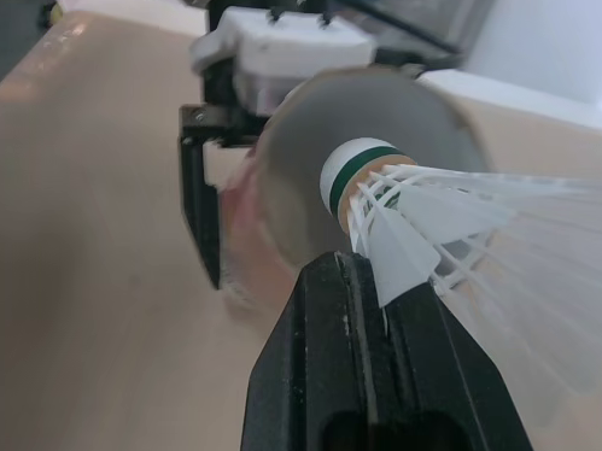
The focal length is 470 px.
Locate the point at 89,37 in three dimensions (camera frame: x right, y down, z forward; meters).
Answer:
(-0.215, -0.192, 0.483)

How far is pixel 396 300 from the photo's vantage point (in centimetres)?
7.1

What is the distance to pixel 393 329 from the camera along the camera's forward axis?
66 millimetres

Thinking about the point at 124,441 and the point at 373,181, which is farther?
the point at 124,441

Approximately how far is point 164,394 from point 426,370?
0.168 m

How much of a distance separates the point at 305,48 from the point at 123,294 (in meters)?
0.152

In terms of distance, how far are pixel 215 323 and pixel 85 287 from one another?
67 mm

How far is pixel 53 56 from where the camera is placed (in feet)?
1.422

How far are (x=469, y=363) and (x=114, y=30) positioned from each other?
55.3 centimetres

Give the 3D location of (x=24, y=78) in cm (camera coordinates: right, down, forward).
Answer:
(-22.6, -12.0, 38.9)

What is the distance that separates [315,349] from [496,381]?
0.024 metres

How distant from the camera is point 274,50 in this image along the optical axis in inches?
6.29

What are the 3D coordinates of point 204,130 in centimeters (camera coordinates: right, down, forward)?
(-4.3, -4.2, 21.1)

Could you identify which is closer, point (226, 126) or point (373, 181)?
point (373, 181)

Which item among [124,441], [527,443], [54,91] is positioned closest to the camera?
[527,443]

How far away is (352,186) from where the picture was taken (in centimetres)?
11.1

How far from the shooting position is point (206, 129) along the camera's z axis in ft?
0.692

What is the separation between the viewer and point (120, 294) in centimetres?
23.7

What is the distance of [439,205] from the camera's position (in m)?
0.100

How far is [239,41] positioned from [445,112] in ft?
0.251

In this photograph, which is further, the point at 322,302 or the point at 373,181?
the point at 373,181

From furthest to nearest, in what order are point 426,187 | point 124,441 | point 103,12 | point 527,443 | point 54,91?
1. point 103,12
2. point 54,91
3. point 124,441
4. point 426,187
5. point 527,443

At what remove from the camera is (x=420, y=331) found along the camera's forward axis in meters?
0.065
